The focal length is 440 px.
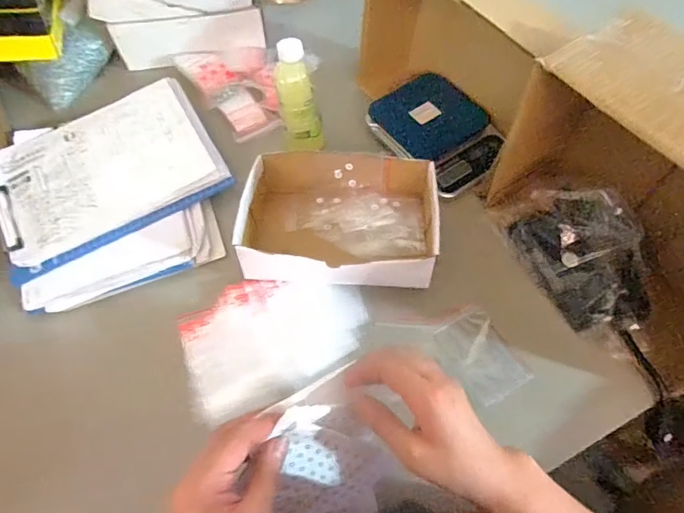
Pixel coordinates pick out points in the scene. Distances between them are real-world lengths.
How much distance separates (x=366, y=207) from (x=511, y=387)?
0.931ft

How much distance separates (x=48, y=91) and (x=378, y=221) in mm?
584

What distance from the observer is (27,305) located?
0.54 meters

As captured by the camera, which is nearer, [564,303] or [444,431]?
[444,431]

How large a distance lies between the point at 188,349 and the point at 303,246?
186mm

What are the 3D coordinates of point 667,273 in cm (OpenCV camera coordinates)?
(37.2, 1.9, 49.7)

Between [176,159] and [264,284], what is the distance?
0.23 meters

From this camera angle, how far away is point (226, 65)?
28.69 inches

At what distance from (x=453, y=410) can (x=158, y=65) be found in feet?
2.41

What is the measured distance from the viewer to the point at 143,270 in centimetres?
57.1

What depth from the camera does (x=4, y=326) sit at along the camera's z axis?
0.53 m

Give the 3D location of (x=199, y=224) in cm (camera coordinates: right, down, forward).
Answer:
(-19.4, -4.4, 59.4)

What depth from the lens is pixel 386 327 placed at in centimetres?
52.8

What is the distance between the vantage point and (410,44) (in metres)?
0.69

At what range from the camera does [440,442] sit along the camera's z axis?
0.33 metres

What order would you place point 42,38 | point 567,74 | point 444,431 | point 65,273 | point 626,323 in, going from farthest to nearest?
point 42,38
point 65,273
point 626,323
point 567,74
point 444,431

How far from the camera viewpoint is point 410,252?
1.830 feet

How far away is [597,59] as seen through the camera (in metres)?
0.38

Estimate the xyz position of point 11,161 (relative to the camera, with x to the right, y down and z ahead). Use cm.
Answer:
(-48.1, -13.8, 63.5)

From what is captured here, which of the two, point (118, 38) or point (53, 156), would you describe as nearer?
point (53, 156)

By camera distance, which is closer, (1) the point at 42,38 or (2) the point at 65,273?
(2) the point at 65,273

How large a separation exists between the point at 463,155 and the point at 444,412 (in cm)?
41.3

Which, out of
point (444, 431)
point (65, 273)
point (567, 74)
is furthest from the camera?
point (65, 273)
